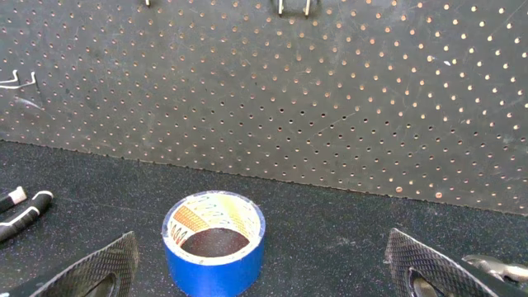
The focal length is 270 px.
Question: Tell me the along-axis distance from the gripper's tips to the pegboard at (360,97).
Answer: The pegboard at (360,97) is 24.0 centimetres ahead.

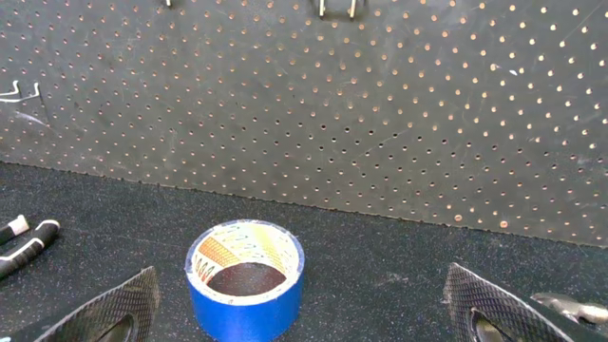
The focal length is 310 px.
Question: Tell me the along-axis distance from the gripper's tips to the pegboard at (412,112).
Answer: The pegboard at (412,112) is 24.0 centimetres ahead.

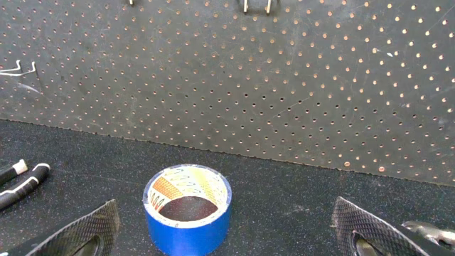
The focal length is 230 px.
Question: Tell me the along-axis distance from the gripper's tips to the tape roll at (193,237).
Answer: The tape roll at (193,237) is 6.8 centimetres ahead.

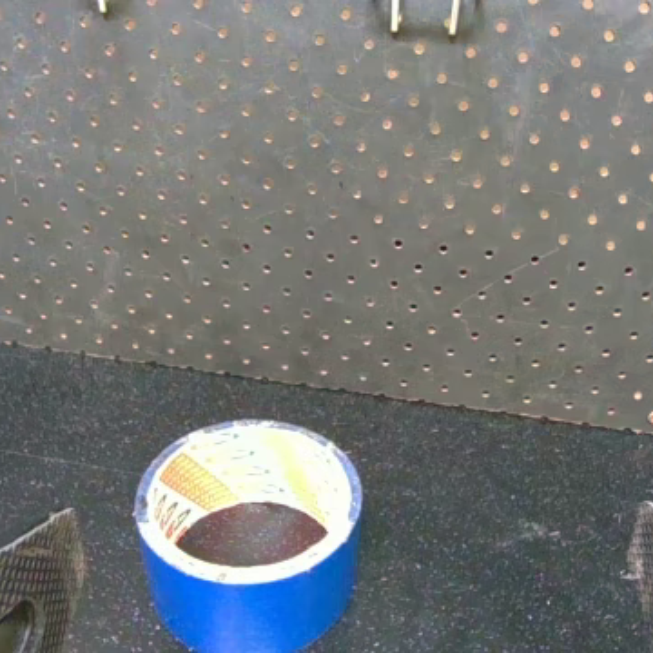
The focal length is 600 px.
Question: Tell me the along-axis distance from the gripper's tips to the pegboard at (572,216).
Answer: The pegboard at (572,216) is 24.0 centimetres ahead.

